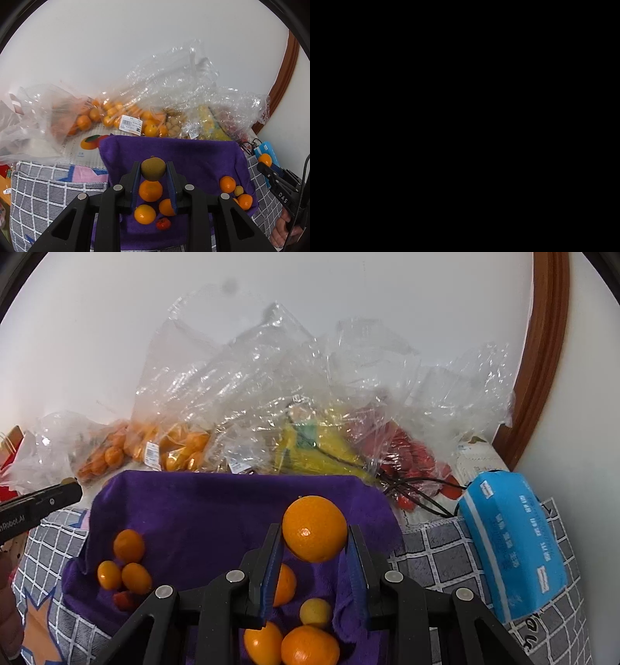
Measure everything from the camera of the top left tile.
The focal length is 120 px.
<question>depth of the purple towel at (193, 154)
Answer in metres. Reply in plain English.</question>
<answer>0.27 m.</answer>
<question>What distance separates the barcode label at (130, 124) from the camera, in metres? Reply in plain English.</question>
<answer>Around 0.27 m.</answer>
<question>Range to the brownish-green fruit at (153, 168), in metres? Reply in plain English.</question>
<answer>That's 0.11 m.</answer>
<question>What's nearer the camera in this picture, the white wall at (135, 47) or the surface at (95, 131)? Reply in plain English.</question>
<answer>Going with the white wall at (135, 47).</answer>
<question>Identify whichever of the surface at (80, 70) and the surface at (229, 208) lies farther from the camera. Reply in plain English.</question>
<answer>The surface at (80, 70) is deeper.</answer>
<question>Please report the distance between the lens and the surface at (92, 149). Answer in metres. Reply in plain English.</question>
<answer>I'd estimate 0.24 m.</answer>
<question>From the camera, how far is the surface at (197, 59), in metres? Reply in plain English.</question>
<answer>The surface at (197, 59) sits about 0.27 m away.</answer>
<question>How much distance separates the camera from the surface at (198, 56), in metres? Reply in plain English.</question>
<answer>Close to 0.26 m.</answer>
